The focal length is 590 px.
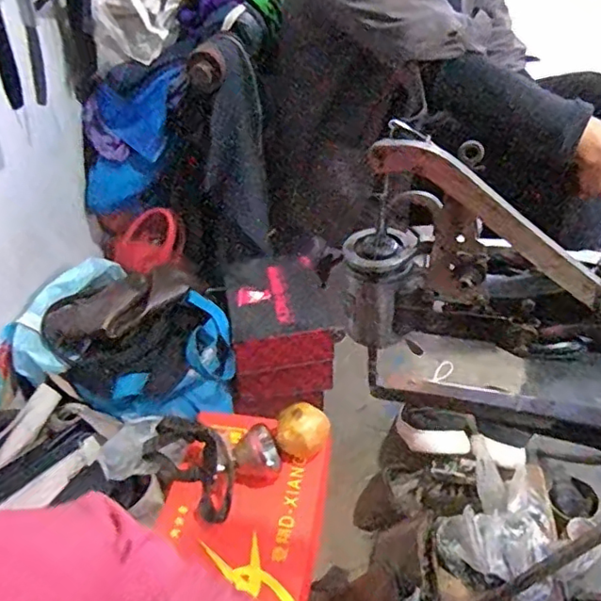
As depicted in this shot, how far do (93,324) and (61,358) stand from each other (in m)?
0.07

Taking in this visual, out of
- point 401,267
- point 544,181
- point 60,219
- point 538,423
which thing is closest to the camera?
point 401,267

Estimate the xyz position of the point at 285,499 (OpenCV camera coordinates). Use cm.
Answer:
(-2.0, 27.0, 79.3)

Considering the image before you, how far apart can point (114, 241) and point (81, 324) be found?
28.7cm

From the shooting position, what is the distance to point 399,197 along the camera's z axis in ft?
1.51

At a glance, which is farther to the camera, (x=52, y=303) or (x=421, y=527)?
(x=52, y=303)

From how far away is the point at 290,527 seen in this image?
30.50 inches

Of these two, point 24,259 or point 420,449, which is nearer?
point 420,449

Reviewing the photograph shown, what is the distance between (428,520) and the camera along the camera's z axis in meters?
0.79

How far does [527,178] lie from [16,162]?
77.6 cm

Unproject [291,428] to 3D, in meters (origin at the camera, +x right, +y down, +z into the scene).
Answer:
(-0.013, 0.179, 0.819)

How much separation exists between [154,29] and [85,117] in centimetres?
21.4

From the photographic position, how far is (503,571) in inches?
29.05

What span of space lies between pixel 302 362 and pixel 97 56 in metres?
0.63

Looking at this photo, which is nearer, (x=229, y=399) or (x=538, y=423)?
(x=538, y=423)

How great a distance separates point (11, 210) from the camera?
3.041 ft

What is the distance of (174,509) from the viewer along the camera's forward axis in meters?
0.79

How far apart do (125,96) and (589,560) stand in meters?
0.99

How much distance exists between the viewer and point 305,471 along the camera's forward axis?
83.7 centimetres

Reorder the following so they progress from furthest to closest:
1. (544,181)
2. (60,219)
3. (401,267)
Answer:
1. (60,219)
2. (544,181)
3. (401,267)

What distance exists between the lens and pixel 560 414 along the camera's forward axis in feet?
1.75

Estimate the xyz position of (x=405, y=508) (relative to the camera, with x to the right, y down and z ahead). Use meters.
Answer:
(0.151, 0.298, 0.840)

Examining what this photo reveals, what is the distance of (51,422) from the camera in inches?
33.53
